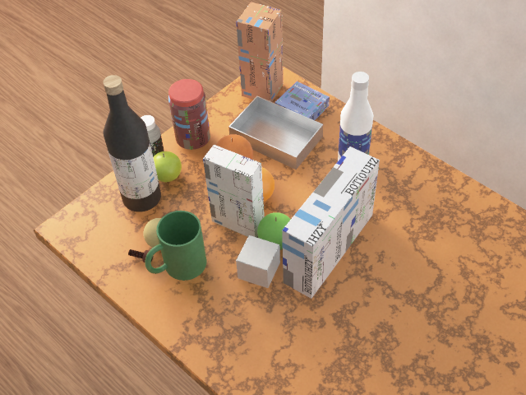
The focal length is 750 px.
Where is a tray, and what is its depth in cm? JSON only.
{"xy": [277, 132], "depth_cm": 155.6}
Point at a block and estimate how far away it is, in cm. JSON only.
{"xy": [258, 261], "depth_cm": 129.2}
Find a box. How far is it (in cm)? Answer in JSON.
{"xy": [260, 51], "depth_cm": 150.5}
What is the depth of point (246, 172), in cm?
125.8
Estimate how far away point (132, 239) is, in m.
1.401
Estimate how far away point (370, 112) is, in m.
1.371
